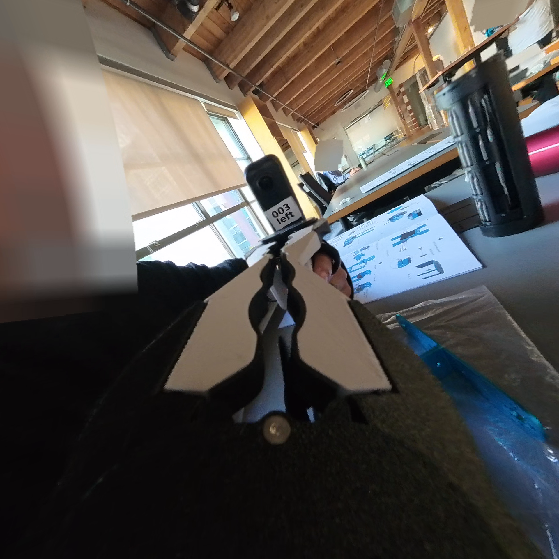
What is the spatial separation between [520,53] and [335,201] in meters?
2.26

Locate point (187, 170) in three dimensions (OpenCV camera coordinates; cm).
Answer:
(-100.6, -119.1, 256.8)

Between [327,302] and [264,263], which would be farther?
[264,263]

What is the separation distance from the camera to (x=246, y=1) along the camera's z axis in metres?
3.29

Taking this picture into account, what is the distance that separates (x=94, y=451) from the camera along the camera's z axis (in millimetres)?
51

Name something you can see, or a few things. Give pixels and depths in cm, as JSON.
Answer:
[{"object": "black cylinder", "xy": [496, 157], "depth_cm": 24.9}, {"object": "open instruction booklet", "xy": [423, 242], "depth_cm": 36.9}, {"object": "bagged blue plate", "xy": [453, 363], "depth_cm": 16.8}]

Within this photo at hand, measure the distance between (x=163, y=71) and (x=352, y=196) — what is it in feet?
10.35

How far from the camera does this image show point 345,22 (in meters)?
4.60

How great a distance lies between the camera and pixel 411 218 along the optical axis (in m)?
0.46

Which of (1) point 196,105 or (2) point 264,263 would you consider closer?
(2) point 264,263

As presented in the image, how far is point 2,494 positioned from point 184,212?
2.76 meters

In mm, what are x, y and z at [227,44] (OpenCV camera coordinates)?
(-819, -3682, 3673)

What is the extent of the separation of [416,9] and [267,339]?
764.0 cm

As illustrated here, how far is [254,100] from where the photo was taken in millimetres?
4482

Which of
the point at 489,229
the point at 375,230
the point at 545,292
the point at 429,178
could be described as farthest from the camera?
the point at 429,178

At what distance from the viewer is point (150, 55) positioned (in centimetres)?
267.5

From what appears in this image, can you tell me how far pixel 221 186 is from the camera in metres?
3.02

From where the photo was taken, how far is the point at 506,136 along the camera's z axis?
238 millimetres
